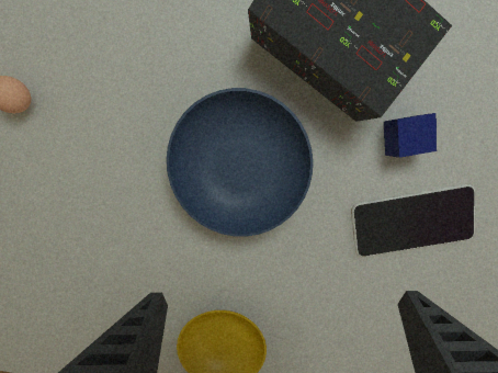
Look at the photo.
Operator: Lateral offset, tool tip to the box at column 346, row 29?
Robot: 6.8 centimetres to the right
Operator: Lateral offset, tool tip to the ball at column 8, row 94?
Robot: 28.3 centimetres to the left
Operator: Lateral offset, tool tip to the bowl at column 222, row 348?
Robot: 6.7 centimetres to the left
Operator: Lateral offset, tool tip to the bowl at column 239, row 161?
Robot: 3.4 centimetres to the left
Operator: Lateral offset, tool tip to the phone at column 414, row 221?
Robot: 19.1 centimetres to the right
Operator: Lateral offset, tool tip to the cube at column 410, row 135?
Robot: 15.7 centimetres to the right
